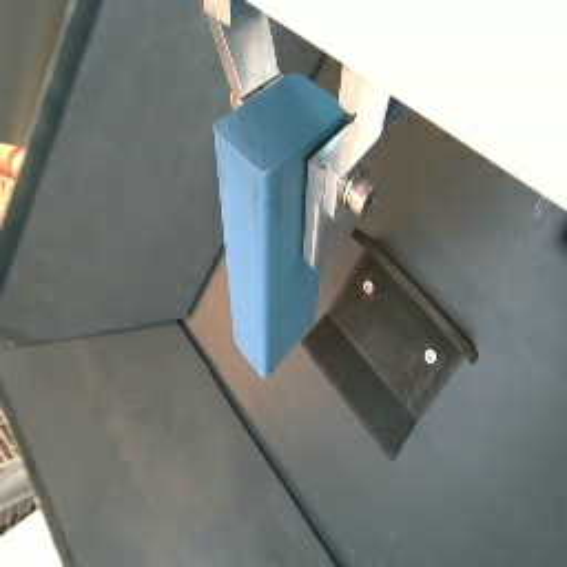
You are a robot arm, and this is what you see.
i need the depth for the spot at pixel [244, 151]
It's 11.0 centimetres away.
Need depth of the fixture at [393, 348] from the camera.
It's about 34.2 centimetres away.
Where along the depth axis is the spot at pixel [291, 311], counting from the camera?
Around 16.7 centimetres.
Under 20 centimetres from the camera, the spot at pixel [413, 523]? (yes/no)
No
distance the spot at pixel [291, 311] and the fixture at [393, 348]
Somewhere around 20.9 centimetres.
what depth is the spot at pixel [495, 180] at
The spot at pixel [495, 180] sits about 30.9 centimetres away.
